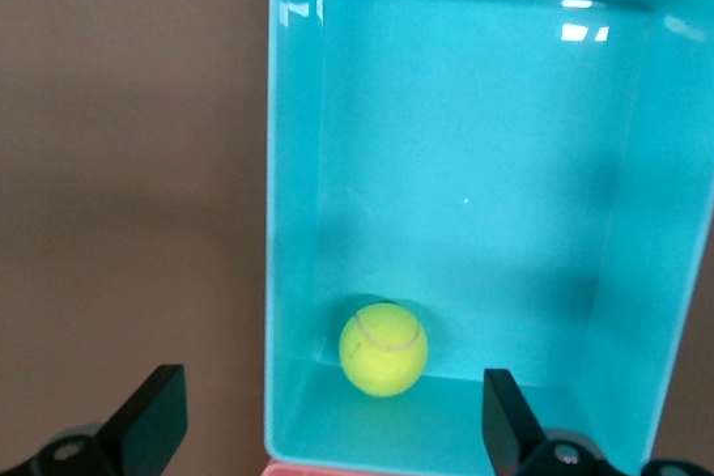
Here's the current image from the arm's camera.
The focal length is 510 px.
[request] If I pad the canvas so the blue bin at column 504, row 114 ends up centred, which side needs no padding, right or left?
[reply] Left
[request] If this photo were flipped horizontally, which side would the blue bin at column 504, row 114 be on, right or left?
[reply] Left
